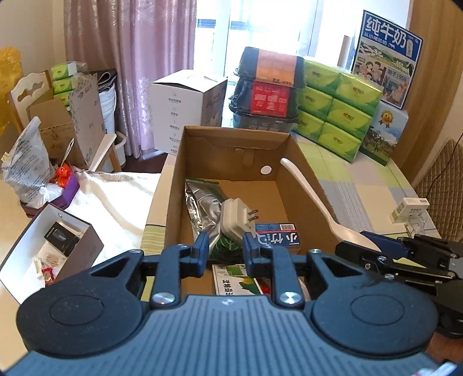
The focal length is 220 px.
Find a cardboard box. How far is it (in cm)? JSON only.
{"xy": [86, 125], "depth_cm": 88.6}
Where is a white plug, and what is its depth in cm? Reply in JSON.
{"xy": [238, 218], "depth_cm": 32.2}
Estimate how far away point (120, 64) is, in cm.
117.7
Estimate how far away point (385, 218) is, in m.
0.439
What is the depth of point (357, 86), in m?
0.473
